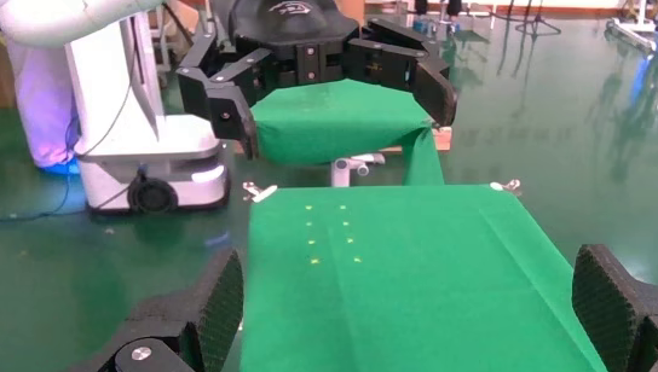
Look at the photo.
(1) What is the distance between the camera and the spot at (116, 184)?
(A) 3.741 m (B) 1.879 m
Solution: B
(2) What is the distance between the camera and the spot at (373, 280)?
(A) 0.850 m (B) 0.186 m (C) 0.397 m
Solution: A
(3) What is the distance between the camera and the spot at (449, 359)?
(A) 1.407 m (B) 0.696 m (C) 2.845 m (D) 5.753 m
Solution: B
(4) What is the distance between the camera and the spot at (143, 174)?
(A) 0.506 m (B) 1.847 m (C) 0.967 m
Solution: B
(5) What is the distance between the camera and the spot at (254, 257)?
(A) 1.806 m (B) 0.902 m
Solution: B
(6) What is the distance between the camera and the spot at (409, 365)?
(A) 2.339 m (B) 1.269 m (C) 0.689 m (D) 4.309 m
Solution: C
